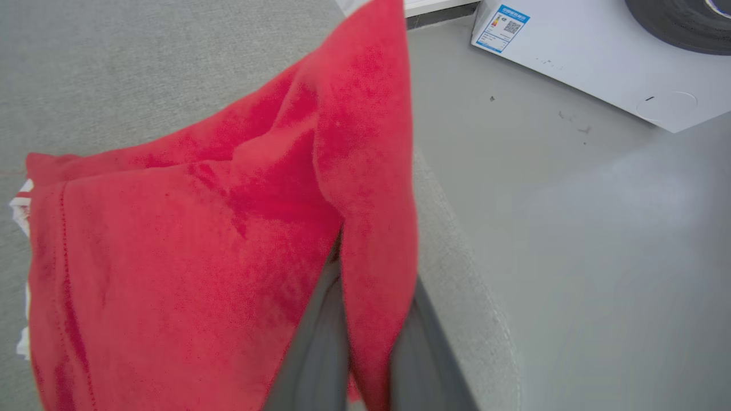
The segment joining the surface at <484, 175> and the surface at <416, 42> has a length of 37.4 centimetres.
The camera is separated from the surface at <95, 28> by 19.2 centimetres.
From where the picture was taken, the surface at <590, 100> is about 73.1 centimetres away.
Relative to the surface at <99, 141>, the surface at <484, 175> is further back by 42.0 centimetres.
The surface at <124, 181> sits 14.5 centimetres from the camera.
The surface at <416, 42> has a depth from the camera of 68.3 centimetres.
